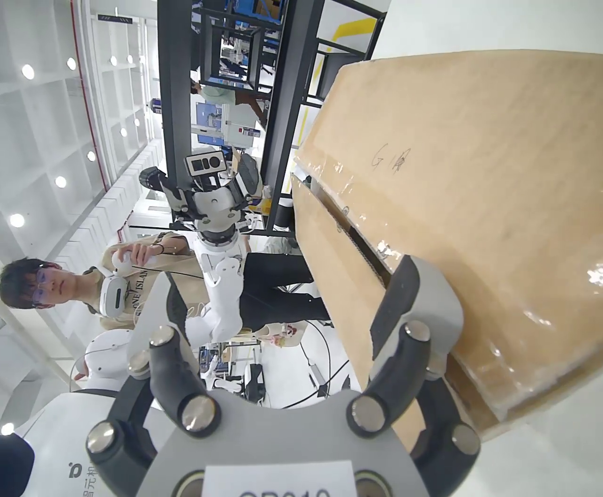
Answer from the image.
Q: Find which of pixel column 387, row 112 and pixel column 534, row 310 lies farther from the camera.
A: pixel column 387, row 112
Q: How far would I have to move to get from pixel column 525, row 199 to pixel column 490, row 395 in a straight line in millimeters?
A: 70 millimeters
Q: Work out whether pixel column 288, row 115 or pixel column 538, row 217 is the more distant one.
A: pixel column 288, row 115
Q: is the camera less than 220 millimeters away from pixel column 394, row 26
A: no
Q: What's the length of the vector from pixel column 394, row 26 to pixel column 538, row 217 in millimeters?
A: 528 millimeters
